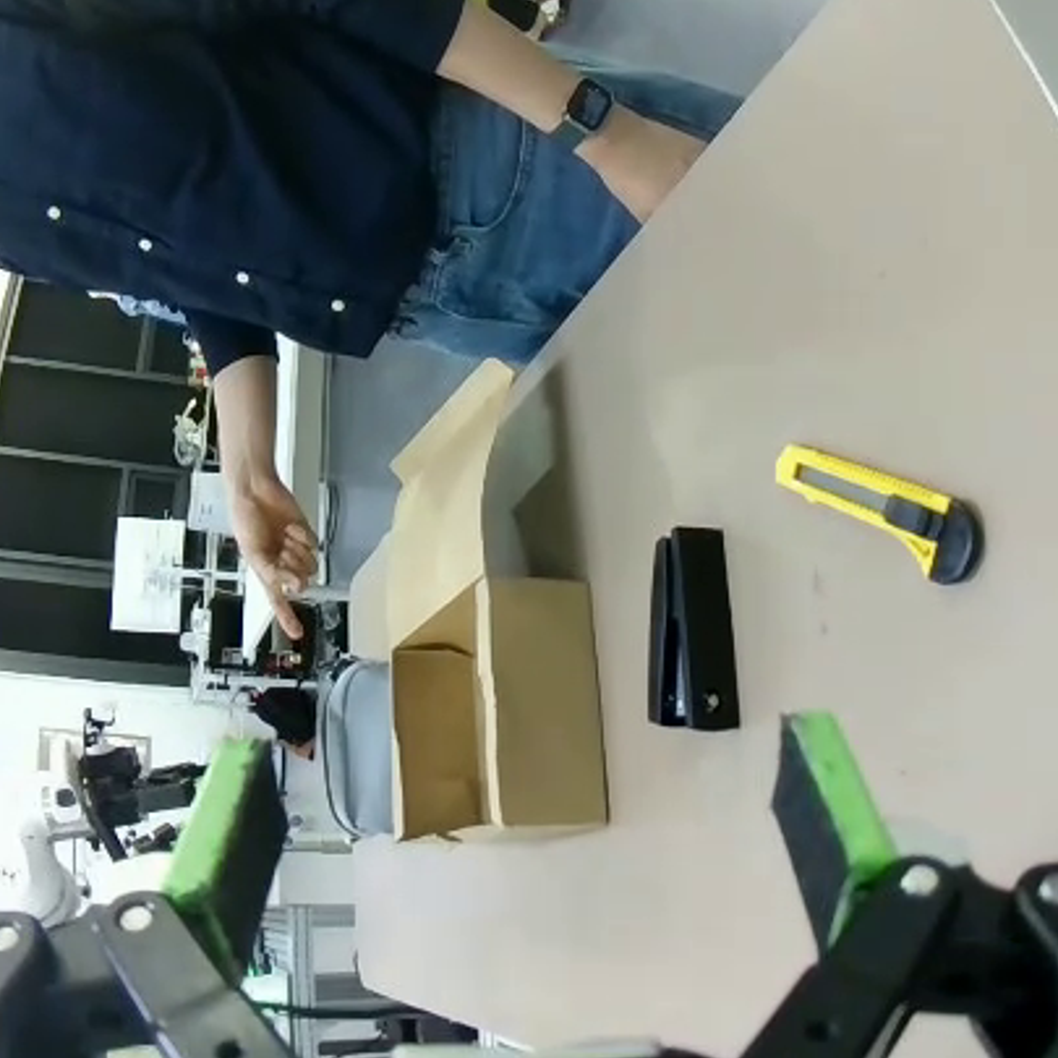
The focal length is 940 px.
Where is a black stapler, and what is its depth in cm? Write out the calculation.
Pixel: (696, 672)
Edge pixels: (694, 529), (694, 727)
Size in pixels = 727 - 529 = 198 px
Actual size ≈ 11.7 cm
Depth = focal length × actual size / size in pixels = 940 × 11.7 / 198 = 55.5 cm
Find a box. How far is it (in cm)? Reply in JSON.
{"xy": [497, 745], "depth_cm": 61.8}
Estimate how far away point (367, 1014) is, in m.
2.081
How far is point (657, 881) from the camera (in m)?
0.572
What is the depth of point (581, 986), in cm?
63.7
